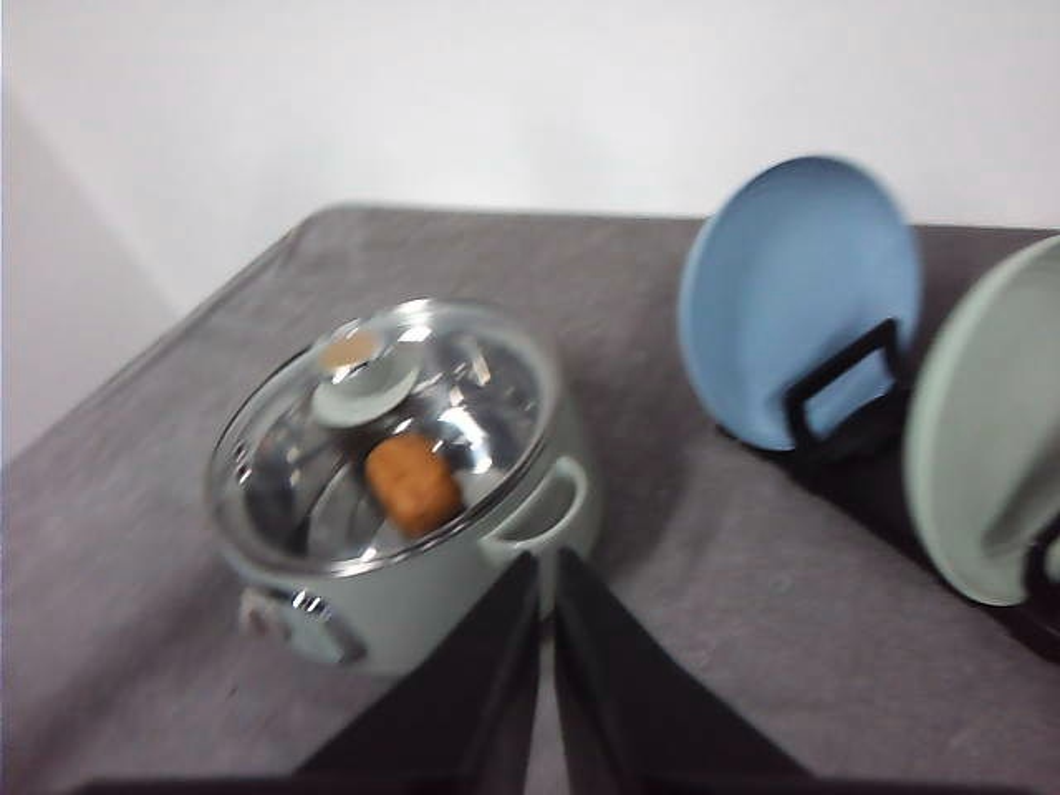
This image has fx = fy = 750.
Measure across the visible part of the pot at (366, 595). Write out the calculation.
Actual span ≈ 23.0 cm
Opposite edges: (221, 549), (580, 426)
Span in pixels = sqrt((580 - 221)^2 + (549 - 426)^2) = 379 px
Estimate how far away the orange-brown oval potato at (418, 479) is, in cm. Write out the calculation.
Actual span ≈ 5.0 cm
Opposite edges: (381, 501), (445, 464)
Span in pixels = sqrt((445 - 381)^2 + (501 - 464)^2) = 74 px
Depth = focal length * actual span / span in pixels = 750 * 5.0 / 74 = 50.7 cm
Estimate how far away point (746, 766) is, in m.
0.068
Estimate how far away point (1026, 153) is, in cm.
62.7
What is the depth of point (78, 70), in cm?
118.3
